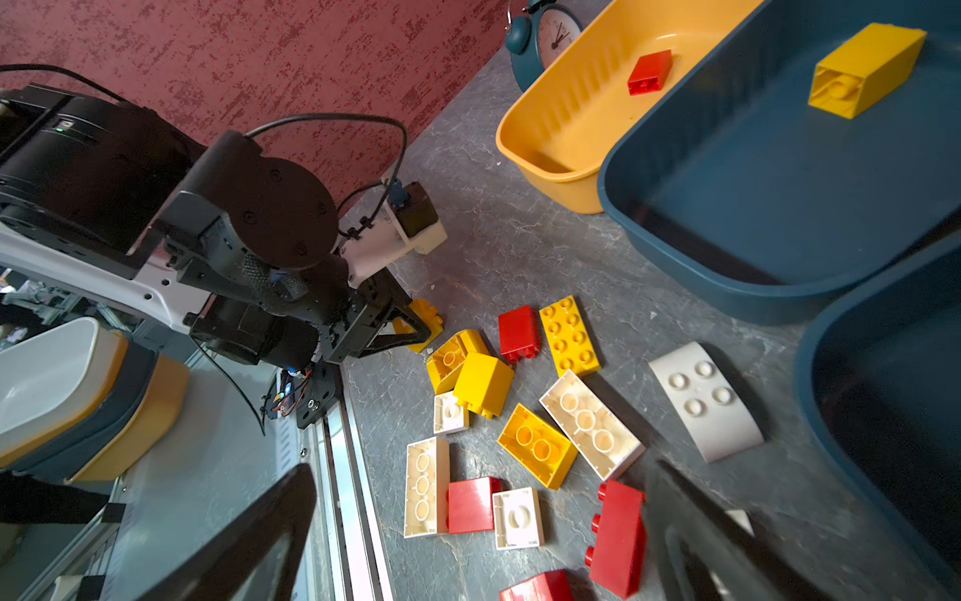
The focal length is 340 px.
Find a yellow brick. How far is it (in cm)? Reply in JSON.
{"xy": [572, 349], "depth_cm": 26.8}
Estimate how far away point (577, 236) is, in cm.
32.8
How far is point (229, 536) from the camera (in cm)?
7.1
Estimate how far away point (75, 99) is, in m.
0.19
